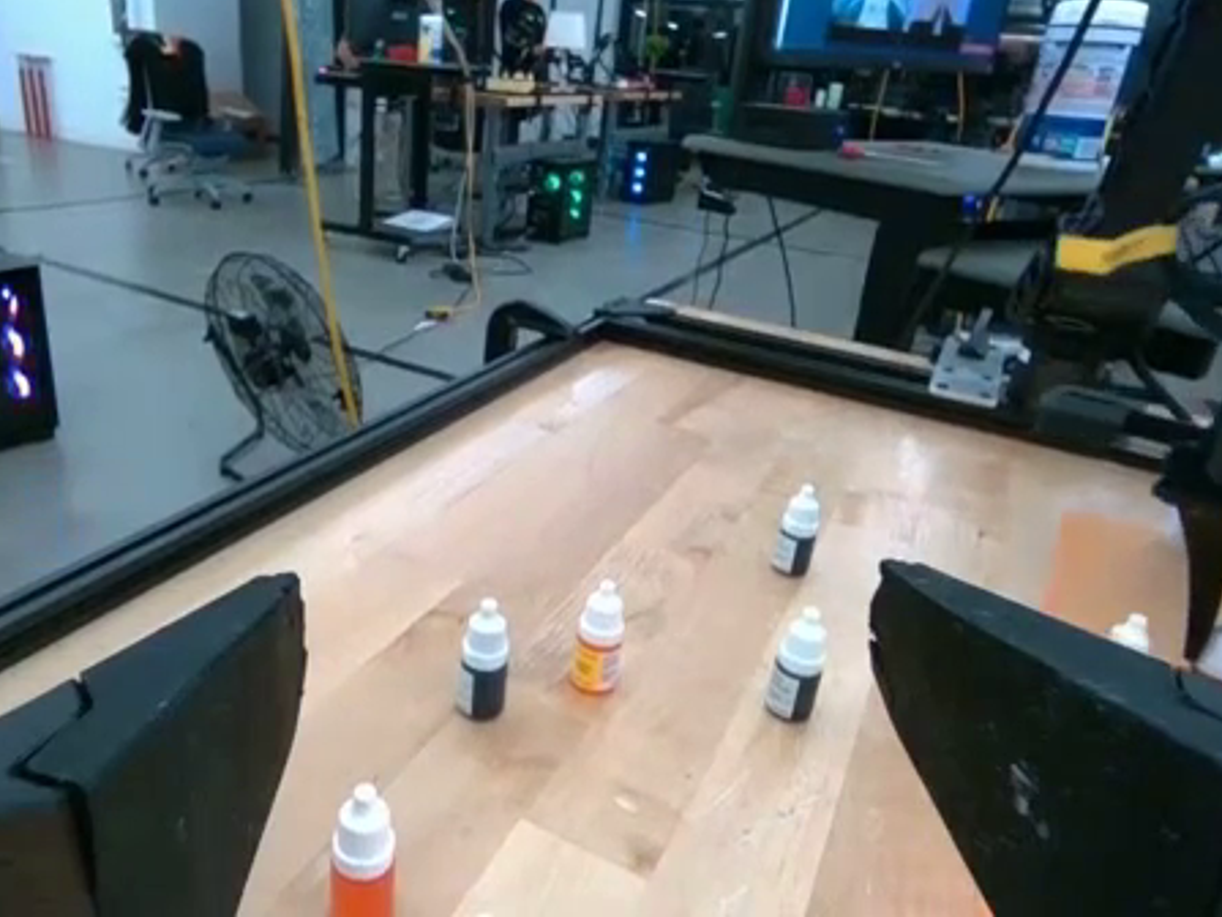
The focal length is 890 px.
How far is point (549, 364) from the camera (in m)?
0.735
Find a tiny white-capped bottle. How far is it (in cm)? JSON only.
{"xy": [800, 661], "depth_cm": 35.4}
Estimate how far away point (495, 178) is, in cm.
365.9
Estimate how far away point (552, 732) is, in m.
0.351
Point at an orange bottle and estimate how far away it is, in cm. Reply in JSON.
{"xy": [364, 847], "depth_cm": 25.3}
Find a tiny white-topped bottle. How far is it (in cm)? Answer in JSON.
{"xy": [800, 525], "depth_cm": 45.9}
